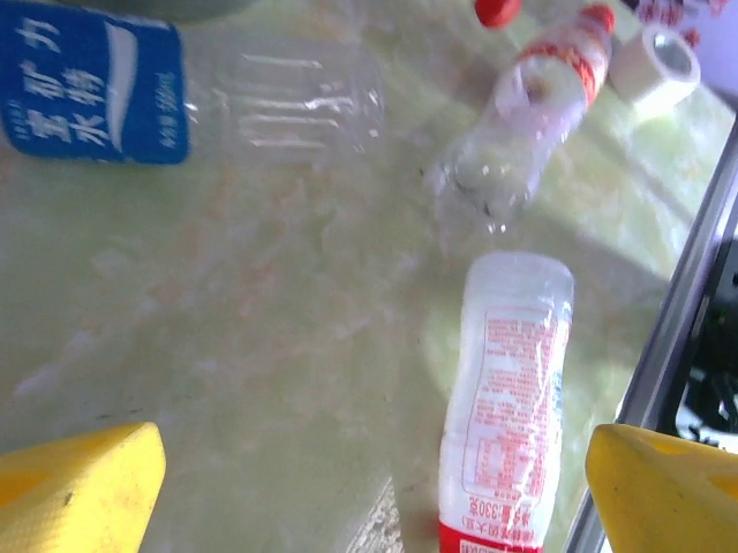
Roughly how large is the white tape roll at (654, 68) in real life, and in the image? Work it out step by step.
Actual span ≈ 7.2 cm
Opposite edges: (621, 98), (687, 44)
Span in the image = √((687 − 621)² + (98 − 44)²) = 85 px
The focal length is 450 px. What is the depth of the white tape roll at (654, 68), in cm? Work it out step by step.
Depth = focal length × actual span ÷ span in the image = 450 × 7.2 ÷ 85 = 38.1 cm
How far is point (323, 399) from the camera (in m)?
0.226
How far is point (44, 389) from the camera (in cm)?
18.7
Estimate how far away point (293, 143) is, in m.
0.252
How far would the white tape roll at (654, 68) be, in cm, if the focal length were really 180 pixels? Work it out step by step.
Depth = focal length × actual span ÷ span in the image = 180 × 7.2 ÷ 85 = 15.2 cm
